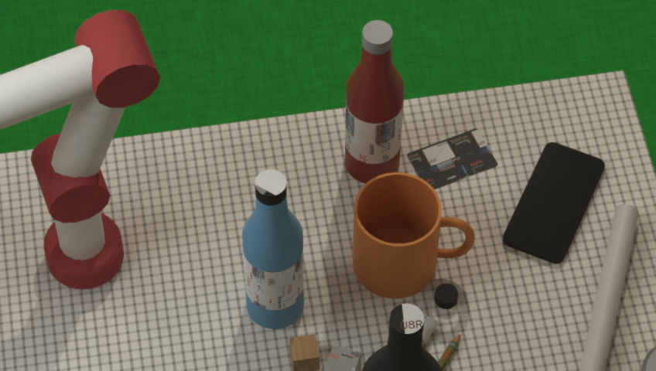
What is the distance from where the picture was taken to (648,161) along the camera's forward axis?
2164 mm

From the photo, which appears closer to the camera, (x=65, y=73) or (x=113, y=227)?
(x=65, y=73)

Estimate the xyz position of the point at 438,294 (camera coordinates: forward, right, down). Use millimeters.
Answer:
(2058, 114, 113)

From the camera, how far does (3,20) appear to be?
3.245 meters

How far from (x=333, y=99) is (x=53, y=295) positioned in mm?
1158

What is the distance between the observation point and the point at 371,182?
6.639 ft

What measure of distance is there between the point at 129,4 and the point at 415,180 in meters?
1.337

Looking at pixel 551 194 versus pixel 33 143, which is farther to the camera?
pixel 33 143

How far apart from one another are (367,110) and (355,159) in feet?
0.330

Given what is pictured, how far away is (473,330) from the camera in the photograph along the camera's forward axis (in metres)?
2.049

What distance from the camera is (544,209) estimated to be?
2.120m

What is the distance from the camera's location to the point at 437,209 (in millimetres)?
2018

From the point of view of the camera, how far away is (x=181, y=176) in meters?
2.152

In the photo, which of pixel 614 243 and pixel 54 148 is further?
pixel 614 243

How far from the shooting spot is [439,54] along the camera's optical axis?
321.0 centimetres

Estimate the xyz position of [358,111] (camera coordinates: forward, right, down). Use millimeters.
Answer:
(2042, 31, -76)

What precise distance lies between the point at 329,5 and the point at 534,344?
1325 millimetres
